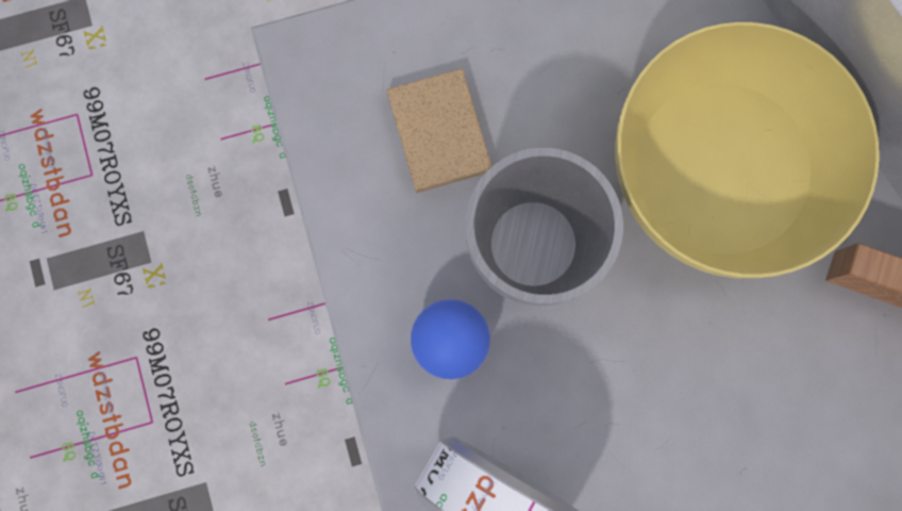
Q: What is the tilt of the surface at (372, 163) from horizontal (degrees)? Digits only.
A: 0
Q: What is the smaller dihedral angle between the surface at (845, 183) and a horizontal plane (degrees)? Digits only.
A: 69
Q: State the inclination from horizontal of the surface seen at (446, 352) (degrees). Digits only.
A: 23
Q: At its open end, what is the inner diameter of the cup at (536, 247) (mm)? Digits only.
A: 70
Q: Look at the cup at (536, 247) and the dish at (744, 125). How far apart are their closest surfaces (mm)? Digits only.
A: 11
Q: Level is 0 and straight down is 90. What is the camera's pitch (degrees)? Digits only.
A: 82
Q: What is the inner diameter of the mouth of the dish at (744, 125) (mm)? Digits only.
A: 133
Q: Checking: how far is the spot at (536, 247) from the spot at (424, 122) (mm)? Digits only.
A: 94
